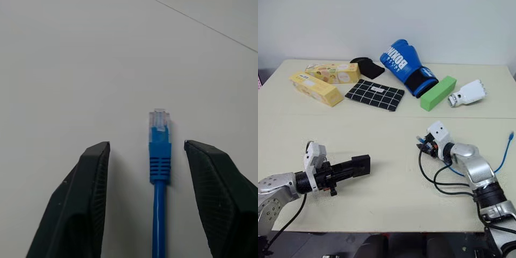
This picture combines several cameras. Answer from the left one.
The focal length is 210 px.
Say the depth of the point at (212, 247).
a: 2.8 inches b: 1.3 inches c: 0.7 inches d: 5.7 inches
a: 2.8 inches
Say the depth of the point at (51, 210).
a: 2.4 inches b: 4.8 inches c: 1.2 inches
a: 2.4 inches
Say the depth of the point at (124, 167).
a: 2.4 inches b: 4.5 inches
b: 4.5 inches
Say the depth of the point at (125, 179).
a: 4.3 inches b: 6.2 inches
a: 4.3 inches
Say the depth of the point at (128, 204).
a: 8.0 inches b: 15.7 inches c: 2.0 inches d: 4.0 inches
d: 4.0 inches
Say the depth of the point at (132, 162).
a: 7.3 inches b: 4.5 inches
b: 4.5 inches
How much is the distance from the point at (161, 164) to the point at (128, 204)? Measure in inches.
1.0 inches
